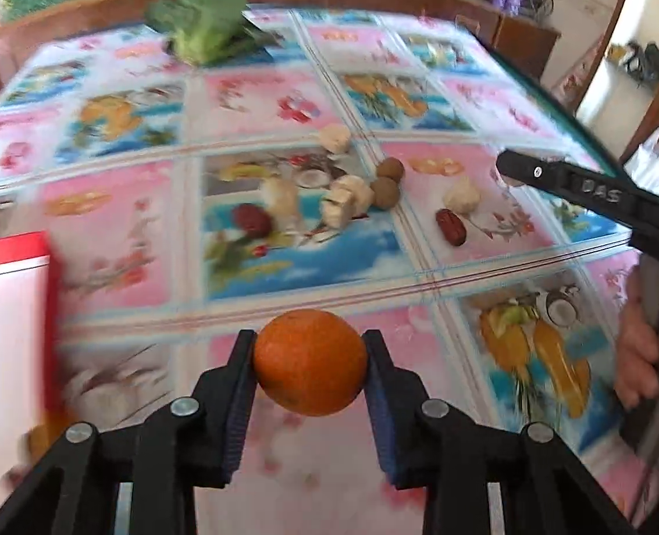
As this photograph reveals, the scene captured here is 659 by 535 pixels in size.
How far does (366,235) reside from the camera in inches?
9.01

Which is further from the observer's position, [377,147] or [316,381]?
[377,147]

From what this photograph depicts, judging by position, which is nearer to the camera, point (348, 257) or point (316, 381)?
point (316, 381)

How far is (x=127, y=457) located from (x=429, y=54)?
0.56m

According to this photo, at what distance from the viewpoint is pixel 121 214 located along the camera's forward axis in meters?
0.21

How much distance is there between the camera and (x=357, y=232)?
229 mm

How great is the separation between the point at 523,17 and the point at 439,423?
1.68 m

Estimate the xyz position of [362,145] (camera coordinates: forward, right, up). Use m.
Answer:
(0.283, 0.028, 0.101)

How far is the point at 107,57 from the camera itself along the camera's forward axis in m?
0.36

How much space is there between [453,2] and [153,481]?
1587mm

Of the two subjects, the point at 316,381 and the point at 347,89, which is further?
the point at 347,89

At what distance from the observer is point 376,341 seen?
0.11m

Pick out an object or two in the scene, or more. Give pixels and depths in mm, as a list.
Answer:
- green vegetable [201,22]: 305 mm
- glossy fruit-print desk [125,240]: 202 mm

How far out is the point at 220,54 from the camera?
0.34 meters

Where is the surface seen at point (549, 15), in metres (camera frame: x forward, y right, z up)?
(1.122, 1.065, 1.151)

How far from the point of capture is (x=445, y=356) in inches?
7.34

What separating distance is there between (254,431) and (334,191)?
14.6 cm

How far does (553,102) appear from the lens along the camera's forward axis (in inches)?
16.88
